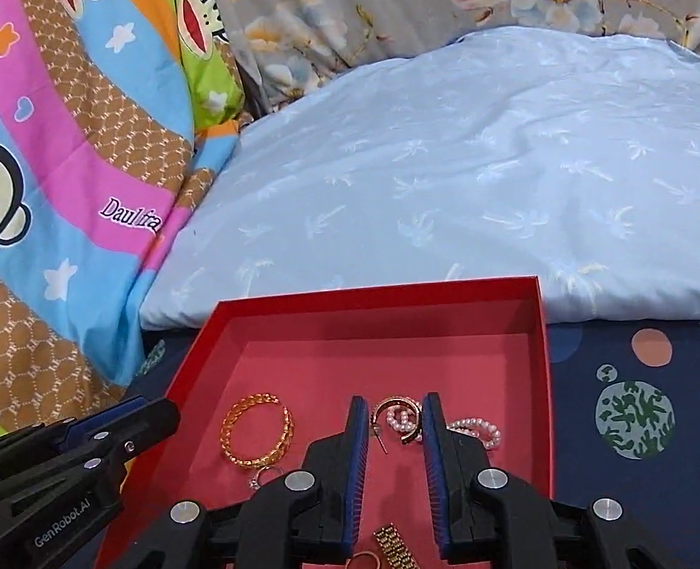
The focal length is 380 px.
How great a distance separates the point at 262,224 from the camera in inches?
15.69

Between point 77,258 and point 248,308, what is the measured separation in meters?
0.32

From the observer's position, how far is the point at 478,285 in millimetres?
214

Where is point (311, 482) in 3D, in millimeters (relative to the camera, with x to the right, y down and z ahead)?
(-9, 42, 73)

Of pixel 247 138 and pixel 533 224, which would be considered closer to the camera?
pixel 533 224

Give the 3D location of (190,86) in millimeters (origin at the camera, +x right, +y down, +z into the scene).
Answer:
(-362, -440, 703)

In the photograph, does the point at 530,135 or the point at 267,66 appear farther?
the point at 267,66

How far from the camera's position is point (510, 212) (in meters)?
0.28

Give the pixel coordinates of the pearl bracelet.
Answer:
(473, 430)

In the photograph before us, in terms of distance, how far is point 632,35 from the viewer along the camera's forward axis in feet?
1.85

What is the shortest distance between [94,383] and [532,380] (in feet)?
1.34

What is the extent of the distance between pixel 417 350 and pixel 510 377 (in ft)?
0.22

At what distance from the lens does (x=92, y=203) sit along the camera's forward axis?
0.45 metres

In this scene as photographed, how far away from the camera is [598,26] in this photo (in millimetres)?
596

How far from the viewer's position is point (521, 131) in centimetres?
38.3

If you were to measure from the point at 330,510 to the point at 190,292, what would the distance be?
327 millimetres

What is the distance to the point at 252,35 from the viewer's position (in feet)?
2.81

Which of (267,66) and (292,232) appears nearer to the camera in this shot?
(292,232)
